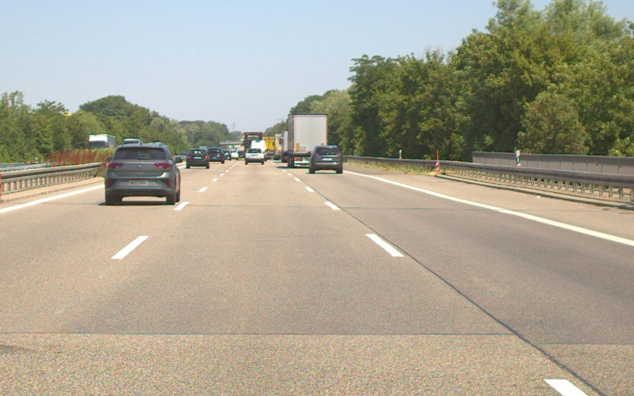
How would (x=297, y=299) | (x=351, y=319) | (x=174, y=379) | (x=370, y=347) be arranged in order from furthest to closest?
1. (x=297, y=299)
2. (x=351, y=319)
3. (x=370, y=347)
4. (x=174, y=379)

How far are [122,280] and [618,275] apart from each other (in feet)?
19.1

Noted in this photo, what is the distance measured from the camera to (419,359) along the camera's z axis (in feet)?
41.8

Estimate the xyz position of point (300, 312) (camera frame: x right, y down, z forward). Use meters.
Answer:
(-0.15, 1.04, 16.07)

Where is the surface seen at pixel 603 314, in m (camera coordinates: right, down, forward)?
(2.62, 1.06, 16.12)

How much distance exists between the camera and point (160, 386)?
11128mm

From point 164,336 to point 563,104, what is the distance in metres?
63.6

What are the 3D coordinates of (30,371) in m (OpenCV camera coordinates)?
(-1.93, 1.16, 11.77)

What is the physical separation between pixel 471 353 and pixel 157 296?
5597 mm

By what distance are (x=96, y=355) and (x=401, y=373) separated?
89.2 inches

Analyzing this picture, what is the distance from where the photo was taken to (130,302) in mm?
17072

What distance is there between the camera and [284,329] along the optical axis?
14620 millimetres

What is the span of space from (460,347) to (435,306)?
3398 millimetres

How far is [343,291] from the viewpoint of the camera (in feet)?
60.8

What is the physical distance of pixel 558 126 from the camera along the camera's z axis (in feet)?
256

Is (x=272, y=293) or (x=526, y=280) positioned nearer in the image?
(x=272, y=293)

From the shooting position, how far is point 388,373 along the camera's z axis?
12.0 meters

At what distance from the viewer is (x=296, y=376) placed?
38.4 ft

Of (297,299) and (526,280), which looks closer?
(297,299)

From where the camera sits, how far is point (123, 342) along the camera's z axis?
44.6 ft

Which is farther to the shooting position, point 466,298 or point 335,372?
point 466,298

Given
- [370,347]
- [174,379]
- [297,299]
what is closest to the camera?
[174,379]

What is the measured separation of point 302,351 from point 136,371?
5.76ft
